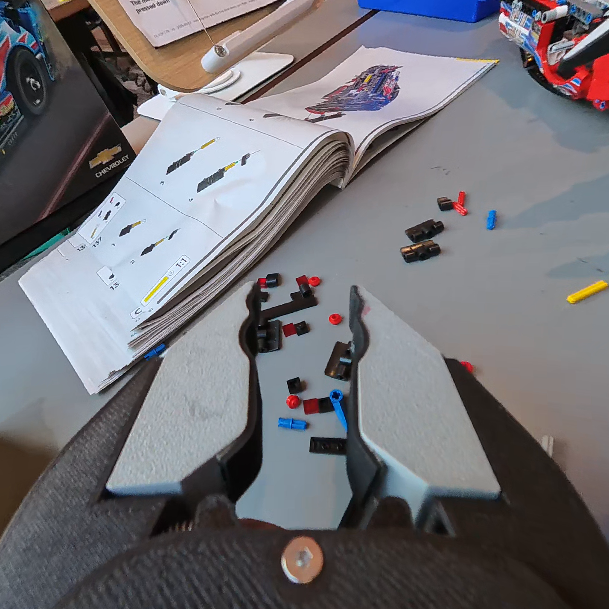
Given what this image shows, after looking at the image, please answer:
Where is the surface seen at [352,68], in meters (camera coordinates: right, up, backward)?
(0.064, 0.315, -0.475)

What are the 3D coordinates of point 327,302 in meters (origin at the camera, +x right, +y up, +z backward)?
(0.016, 0.001, -0.238)

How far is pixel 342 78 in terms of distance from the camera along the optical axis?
0.464 metres

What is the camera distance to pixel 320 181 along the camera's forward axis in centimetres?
29.0

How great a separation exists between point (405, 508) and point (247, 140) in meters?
0.300

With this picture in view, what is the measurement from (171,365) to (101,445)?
2.5 centimetres

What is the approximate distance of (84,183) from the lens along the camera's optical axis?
41.4 cm

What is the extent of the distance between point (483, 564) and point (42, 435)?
0.865ft

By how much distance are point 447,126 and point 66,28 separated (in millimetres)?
1633

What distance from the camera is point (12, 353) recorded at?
273 mm

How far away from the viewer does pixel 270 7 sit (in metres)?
0.450

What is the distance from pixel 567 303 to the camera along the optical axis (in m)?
0.200

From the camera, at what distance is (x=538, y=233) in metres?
0.237

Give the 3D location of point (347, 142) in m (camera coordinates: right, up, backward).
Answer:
(0.037, 0.136, -0.298)

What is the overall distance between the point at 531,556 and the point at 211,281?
237mm

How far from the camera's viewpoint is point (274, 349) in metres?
0.220

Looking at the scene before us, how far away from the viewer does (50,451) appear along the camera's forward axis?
0.210m
